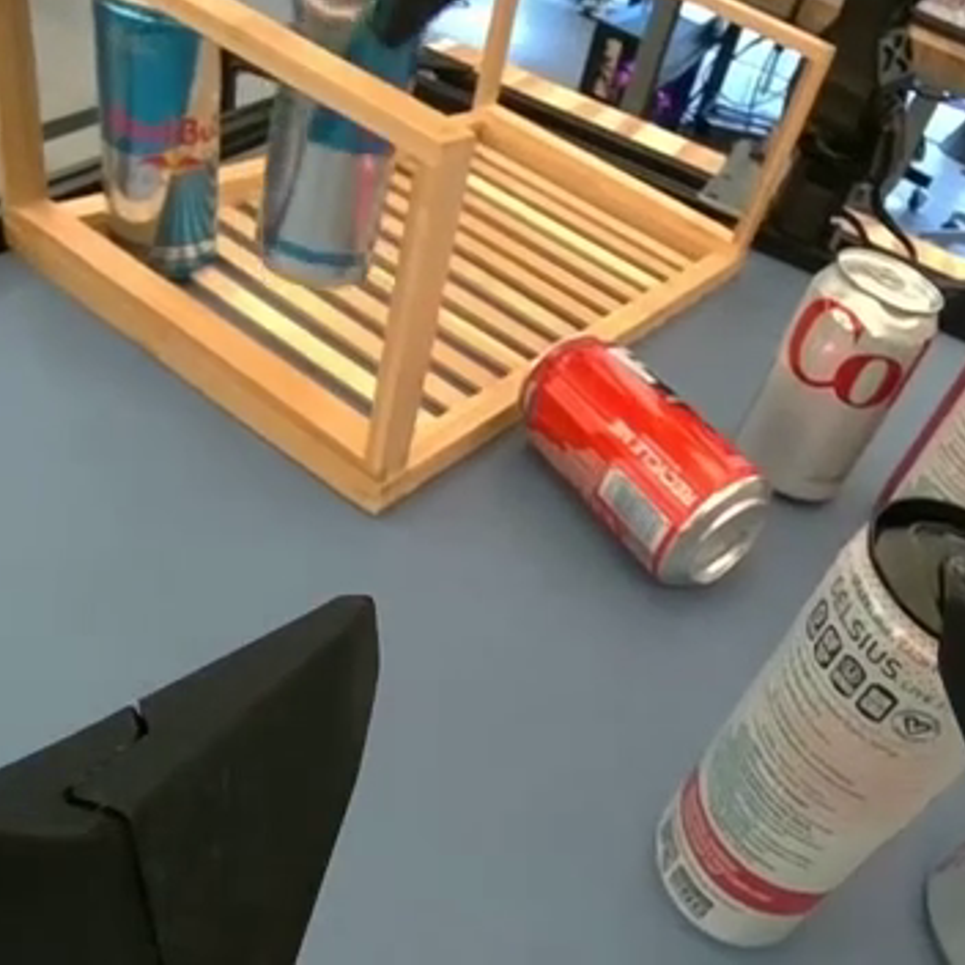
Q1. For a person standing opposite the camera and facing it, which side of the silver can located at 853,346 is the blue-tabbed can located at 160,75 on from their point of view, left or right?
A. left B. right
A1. B. right

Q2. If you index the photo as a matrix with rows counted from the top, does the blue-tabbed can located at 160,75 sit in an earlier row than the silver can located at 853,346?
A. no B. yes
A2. B. yes

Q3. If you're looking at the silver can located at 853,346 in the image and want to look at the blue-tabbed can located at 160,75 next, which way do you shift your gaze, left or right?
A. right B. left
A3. B. left

